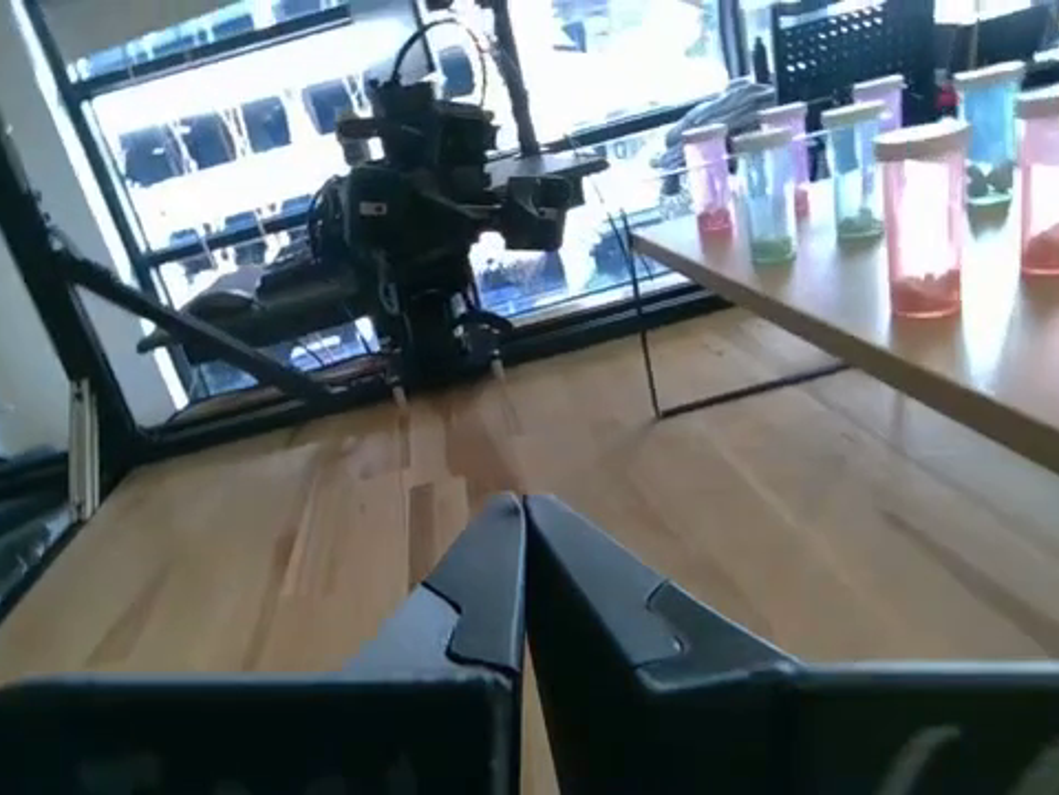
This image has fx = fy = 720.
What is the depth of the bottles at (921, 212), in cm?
24.4
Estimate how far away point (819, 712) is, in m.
0.034
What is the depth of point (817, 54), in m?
2.077
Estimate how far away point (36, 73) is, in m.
3.008
